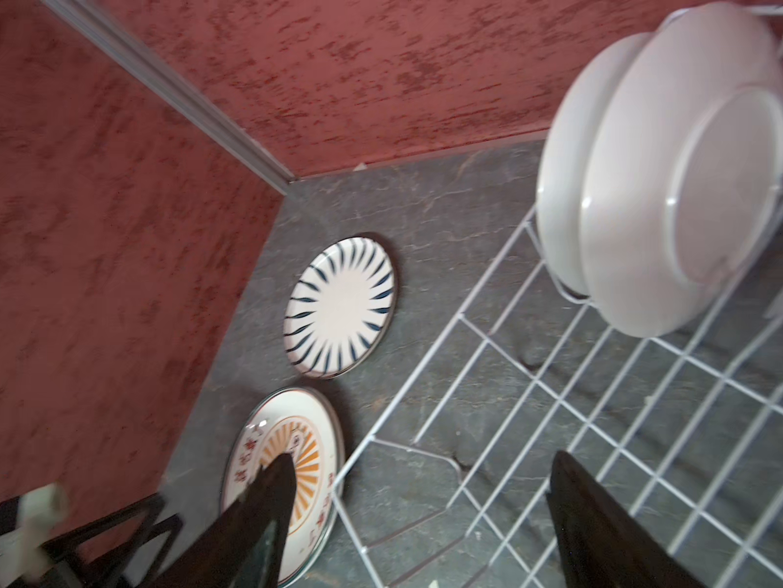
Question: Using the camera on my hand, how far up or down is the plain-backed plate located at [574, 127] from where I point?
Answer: 8 cm up

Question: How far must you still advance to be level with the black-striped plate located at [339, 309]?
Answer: 36 cm

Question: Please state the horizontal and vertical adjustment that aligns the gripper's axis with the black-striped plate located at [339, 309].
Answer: 11 cm left and 16 cm down

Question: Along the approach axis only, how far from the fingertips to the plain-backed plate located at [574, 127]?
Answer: 17 cm

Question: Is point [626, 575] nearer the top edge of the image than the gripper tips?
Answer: no

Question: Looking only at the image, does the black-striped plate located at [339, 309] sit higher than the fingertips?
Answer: yes

